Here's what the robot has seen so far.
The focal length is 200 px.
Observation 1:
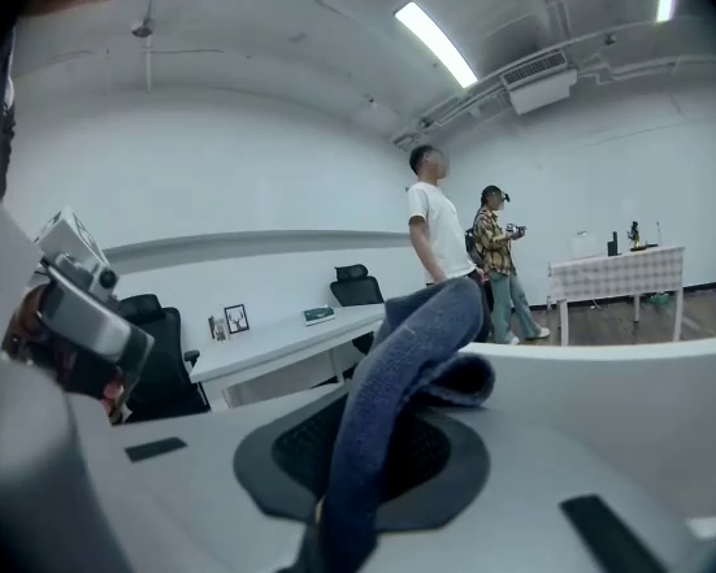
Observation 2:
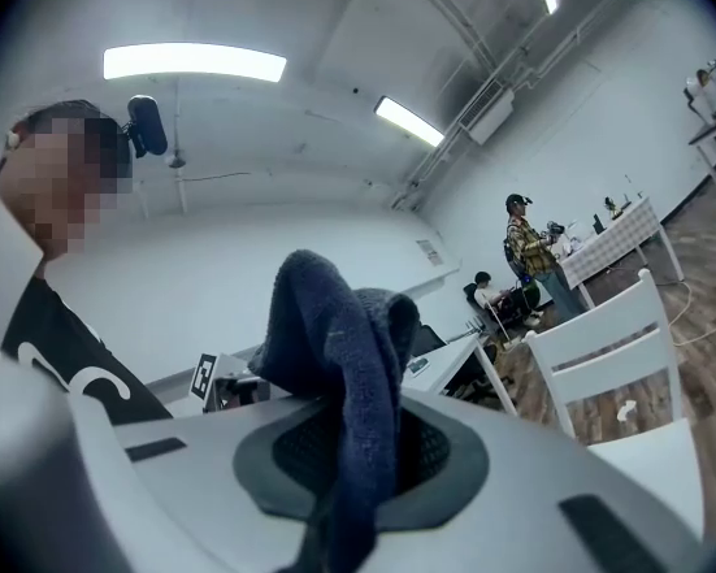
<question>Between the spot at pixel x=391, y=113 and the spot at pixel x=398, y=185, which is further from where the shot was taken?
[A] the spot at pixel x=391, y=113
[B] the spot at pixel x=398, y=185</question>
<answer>B</answer>
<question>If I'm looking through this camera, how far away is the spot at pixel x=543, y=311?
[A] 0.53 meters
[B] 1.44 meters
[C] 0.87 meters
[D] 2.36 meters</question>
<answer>D</answer>
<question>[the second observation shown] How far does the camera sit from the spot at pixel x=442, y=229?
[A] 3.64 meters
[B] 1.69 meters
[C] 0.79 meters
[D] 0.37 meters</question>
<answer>A</answer>
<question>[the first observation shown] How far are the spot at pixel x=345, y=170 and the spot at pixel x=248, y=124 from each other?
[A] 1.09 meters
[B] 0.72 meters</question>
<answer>A</answer>
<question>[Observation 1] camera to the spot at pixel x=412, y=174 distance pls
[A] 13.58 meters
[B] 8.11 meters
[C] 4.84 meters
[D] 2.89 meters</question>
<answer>D</answer>
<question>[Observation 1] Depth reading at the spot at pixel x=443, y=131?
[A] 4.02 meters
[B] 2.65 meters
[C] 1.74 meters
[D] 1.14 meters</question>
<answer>B</answer>
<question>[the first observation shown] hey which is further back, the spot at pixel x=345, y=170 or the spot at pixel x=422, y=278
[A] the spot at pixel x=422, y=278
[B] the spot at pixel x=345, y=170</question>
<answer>A</answer>
